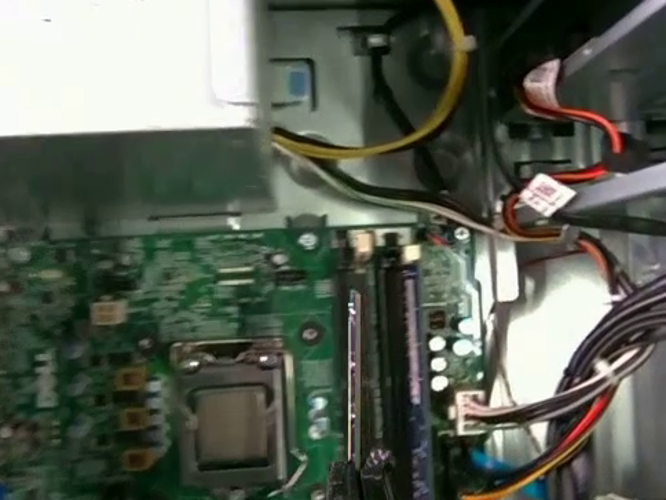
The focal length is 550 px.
Looking through the camera, the spot at (x=259, y=291) is about 0.253 m away.
Along the camera's viewing axis, the spot at (x=61, y=218) is 0.241 m out.
The distance between the lens and the spot at (x=234, y=266) is 0.253 m.
In this image, the depth of the spot at (x=87, y=267) is roughly 0.248 m.
Measured from the camera, the spot at (x=201, y=99) is 0.114 m away.
In the depth comparison of the spot at (x=245, y=19) and the spot at (x=571, y=30), the closer one is the spot at (x=245, y=19).
